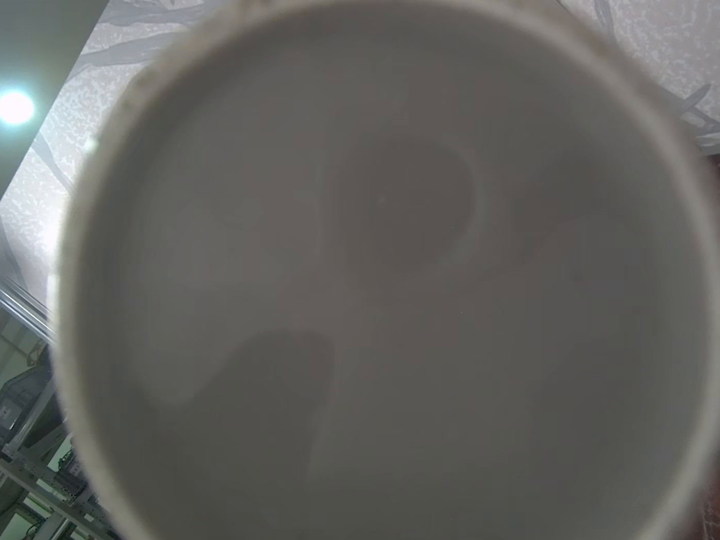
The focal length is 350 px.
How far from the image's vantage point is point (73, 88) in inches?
25.55

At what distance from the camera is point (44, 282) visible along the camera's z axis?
0.734 meters

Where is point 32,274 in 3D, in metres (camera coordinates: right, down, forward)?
(-0.681, 0.008, 0.732)

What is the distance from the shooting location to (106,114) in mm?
654

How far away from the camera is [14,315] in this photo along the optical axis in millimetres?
722

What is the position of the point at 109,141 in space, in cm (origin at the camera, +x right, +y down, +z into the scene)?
(-2.8, -1.4, 3.9)

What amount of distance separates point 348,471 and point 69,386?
3.5cm

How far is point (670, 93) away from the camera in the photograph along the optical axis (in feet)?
1.765

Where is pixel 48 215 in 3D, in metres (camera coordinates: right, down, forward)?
(-0.624, -0.104, 0.703)

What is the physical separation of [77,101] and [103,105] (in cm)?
5.0

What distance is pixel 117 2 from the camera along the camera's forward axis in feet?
2.020

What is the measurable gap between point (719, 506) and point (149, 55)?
3.046ft

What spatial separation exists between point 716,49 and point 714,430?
640 millimetres

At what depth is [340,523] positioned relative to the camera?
66 millimetres

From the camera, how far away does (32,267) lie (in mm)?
728

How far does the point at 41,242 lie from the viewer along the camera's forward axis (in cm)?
71.6
